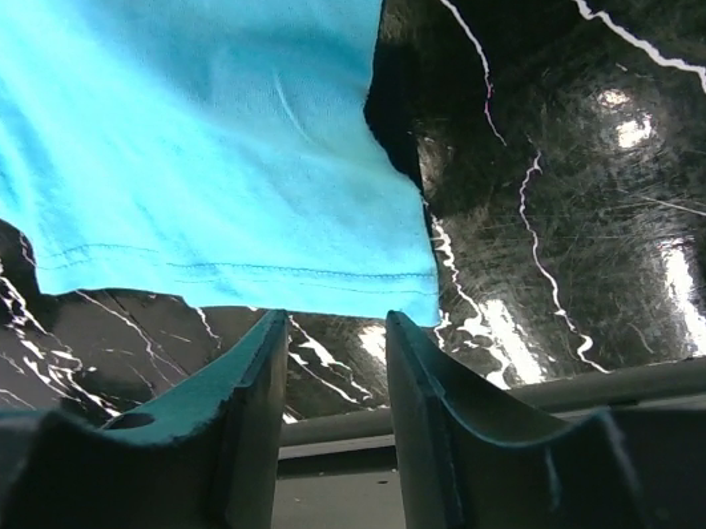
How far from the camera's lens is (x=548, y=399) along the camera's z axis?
7.73 inches

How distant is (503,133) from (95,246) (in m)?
0.156

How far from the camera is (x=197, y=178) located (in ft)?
0.555

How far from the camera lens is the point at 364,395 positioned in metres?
0.225

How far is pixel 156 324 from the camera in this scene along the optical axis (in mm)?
231

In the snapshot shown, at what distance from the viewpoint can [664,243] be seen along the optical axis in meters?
0.145

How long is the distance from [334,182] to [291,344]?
8.4 centimetres

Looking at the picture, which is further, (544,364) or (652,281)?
(544,364)

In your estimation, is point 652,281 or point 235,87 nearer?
point 235,87

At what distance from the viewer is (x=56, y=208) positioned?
19.0cm

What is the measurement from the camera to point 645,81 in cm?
12.1

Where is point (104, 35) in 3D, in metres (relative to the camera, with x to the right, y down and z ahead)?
(-0.068, -0.062, 0.138)

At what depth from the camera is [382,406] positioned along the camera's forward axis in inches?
8.91

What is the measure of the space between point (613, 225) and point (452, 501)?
4.25 inches

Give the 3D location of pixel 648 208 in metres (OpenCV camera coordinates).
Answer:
(0.079, -0.015, 0.140)

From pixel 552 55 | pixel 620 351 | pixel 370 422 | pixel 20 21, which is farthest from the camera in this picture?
pixel 370 422

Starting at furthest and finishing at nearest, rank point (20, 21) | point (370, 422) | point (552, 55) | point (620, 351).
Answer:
1. point (370, 422)
2. point (620, 351)
3. point (20, 21)
4. point (552, 55)

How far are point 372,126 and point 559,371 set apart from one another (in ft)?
0.363

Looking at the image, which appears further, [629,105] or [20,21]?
[20,21]

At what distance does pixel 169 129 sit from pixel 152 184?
0.024 meters

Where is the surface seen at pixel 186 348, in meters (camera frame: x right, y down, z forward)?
(-0.076, 0.039, 0.237)

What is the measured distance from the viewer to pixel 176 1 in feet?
0.431

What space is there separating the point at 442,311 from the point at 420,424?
0.095 metres
